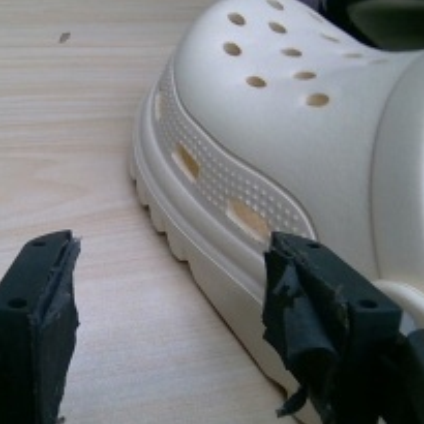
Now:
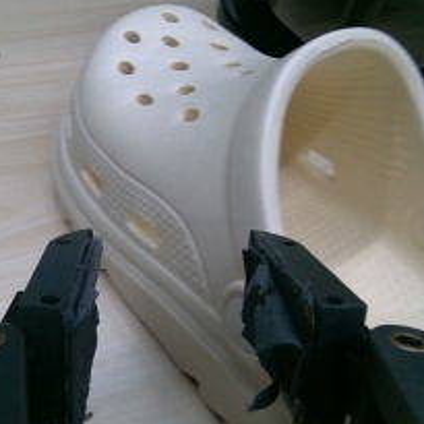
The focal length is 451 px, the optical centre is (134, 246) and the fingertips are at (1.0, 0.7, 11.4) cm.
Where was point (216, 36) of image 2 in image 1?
[323, 28]
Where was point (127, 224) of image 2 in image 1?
[225, 212]
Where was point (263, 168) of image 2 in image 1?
out of view
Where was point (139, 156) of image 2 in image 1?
[252, 139]
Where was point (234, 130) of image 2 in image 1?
[382, 115]
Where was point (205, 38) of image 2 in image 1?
[314, 28]
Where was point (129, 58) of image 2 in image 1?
[234, 40]
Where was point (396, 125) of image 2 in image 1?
out of view
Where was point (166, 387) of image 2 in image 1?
[250, 393]
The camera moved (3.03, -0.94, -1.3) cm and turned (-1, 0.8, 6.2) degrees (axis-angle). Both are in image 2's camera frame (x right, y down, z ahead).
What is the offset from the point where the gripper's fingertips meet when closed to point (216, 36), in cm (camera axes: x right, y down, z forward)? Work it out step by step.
In image 1: (323, 28)
Lens distortion: small
Without the rotation = (323, 28) rotated by (1, -0.8, -6.2) degrees = (292, 0)
Parallax in x = 292 - 216 = 76 px
Pixels from centre = 292 - 134 = 158 px
Depth = (focal length · move right - pixels from centre · move ahead) / parallax = (451 · 3.03 - 158 · (-1.3)) / 76 = (1366.53 - (-205.4)) / 76 = 1571.93 / 76 = 20.7 cm
Right of the camera = (x - centre x) · depth / focal length = (216 - 134) · 20.7 / 451 = 3.8 cm
Down from the camera = (y - centre y) · depth / focal length = (36 - 246) · 20.7 / 451 = -9.6 cm
From the fingertips = (right, down, depth) - fingertips = (3.8, -9.6, 20.7) - (1.0, 0.7, 11.4) = (2.8, -10.3, 9.3) cm
If I closed now, would that point be between the fingertips? no
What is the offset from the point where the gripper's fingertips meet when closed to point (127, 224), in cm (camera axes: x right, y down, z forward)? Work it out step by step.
In image 1: (225, 212)
Lens distortion: small
Without the rotation = (225, 212) rotated by (1, -0.8, -6.2) degrees = (214, 195)
Parallax in x = 214 - 127 = 87 px
Pixels from centre = 214 - 134 = 80 px
Depth = (focal length · move right - pixels from centre · move ahead) / parallax = (451 · 3.03 - 80 · (-1.3)) / 87 = (1366.53 - (-104)) / 87 = 1470.53 / 87 = 16.9 cm
Right of the camera = (x - centre x) · depth / focal length = (127 - 134) · 16.9 / 451 = -0.3 cm
Down from the camera = (y - centre y) · depth / focal length = (224 - 246) · 16.9 / 451 = -0.8 cm
From the fingertips = (right, down, depth) - fingertips = (-0.3, -0.8, 16.9) - (1.0, 0.7, 11.4) = (-1.3, -1.5, 5.5) cm
If I closed now, would that point be between the fingertips? no
